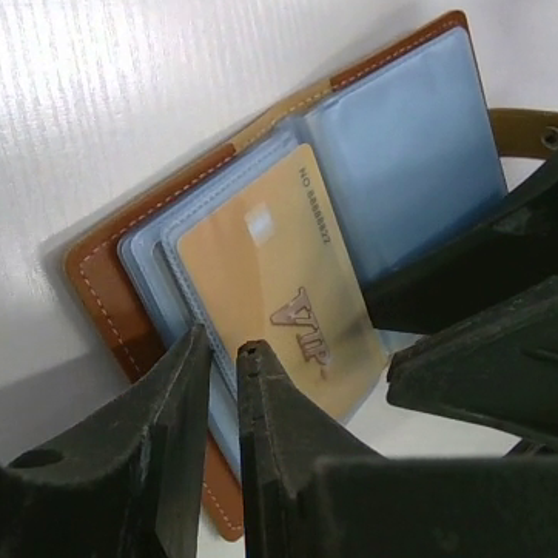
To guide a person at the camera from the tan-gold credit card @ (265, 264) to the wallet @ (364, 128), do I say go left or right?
right
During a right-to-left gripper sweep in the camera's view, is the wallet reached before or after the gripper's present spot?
before
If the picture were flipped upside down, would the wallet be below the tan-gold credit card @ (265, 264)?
yes
